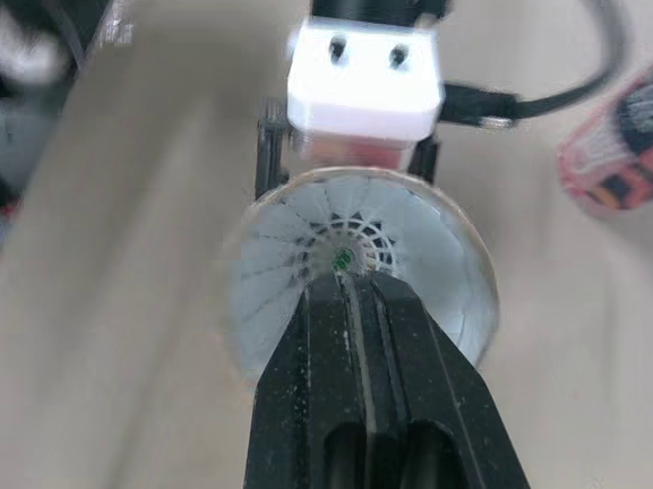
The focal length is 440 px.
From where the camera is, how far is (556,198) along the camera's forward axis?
0.965 ft

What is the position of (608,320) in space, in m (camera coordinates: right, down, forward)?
(0.170, 0.046, 0.269)

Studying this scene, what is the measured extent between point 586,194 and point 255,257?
0.809ft

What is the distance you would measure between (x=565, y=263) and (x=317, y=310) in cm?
25.6

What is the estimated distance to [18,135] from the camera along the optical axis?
12.59 inches

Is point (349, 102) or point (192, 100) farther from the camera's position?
point (192, 100)

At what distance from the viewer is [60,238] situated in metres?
0.24

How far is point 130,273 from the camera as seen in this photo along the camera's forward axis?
0.784 feet

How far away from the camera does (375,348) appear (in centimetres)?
6.7

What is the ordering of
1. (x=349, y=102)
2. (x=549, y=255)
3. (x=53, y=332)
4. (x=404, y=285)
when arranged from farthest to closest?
(x=549, y=255) → (x=53, y=332) → (x=349, y=102) → (x=404, y=285)

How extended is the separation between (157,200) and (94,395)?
109 mm

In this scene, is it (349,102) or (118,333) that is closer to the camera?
(349,102)

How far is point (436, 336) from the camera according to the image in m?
0.07

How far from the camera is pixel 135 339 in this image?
22.8cm

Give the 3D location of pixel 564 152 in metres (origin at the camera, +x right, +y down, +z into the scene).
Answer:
(0.159, -0.062, 0.297)

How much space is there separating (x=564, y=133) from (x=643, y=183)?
0.07 m

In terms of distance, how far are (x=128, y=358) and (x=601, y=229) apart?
29.8cm

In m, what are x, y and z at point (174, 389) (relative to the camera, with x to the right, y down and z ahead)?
(-0.077, 0.074, 0.223)

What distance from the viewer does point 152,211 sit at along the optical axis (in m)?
0.25

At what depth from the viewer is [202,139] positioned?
0.27m

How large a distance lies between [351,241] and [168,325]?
13.5cm

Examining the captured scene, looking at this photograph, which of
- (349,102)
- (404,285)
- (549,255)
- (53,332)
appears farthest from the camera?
(549,255)

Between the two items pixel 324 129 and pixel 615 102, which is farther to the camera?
pixel 615 102
